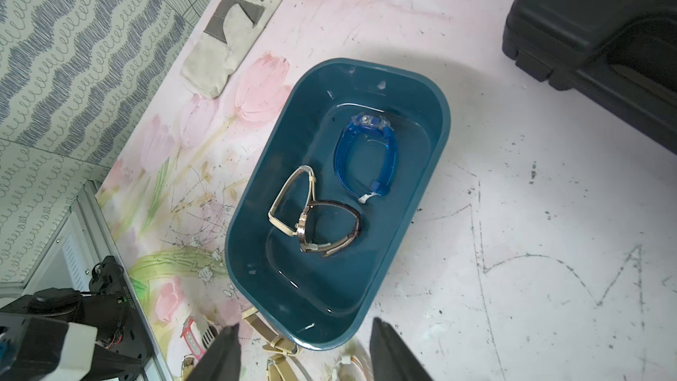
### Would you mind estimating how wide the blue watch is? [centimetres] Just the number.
6.8

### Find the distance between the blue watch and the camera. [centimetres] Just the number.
27.4

